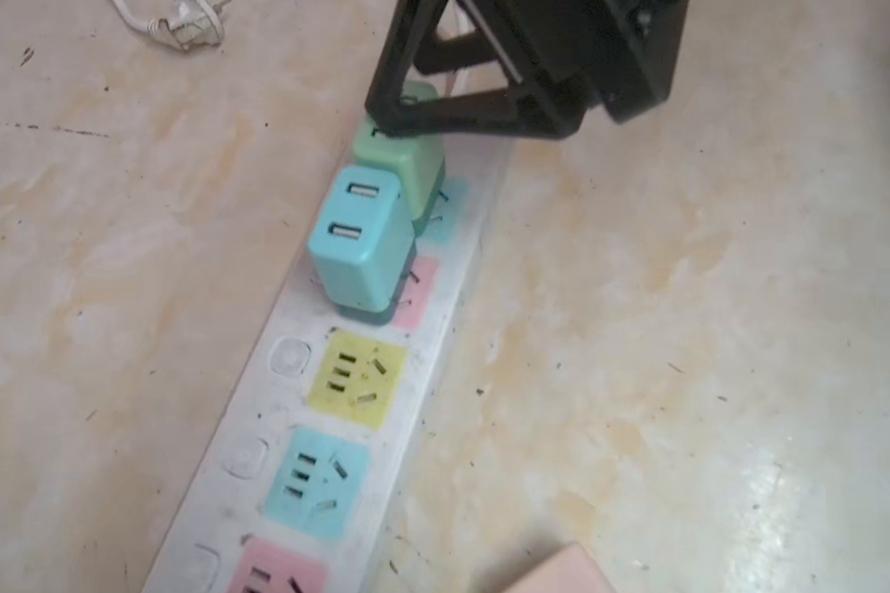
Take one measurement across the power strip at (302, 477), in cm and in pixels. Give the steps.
Physical size: about 7.7 cm
Endpoints: (213, 436), (385, 516)
Apparent size = sqrt((385 - 213)^2 + (516 - 436)^2) = 190 px
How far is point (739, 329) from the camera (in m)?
0.24
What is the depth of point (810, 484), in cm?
21.3
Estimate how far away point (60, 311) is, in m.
0.29
